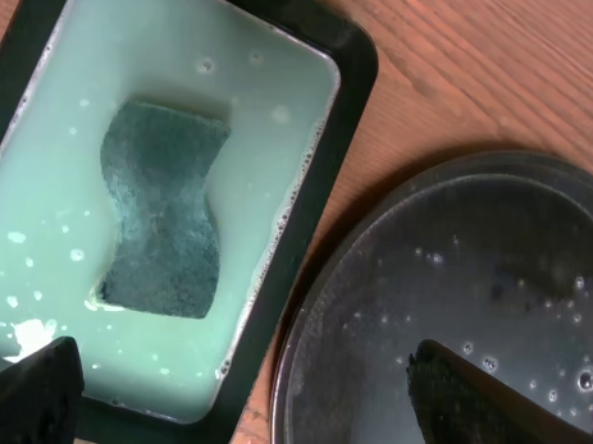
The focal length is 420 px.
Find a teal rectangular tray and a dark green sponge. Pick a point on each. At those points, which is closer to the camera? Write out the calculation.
Teal rectangular tray: at (345, 87), depth ≈ 27.4 cm
Dark green sponge: at (160, 206), depth ≈ 22.8 cm
Compare the depths: 22.8 < 27.4
Closer to the camera: dark green sponge
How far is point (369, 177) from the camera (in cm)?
29.2
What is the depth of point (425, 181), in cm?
28.9
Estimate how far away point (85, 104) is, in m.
0.241
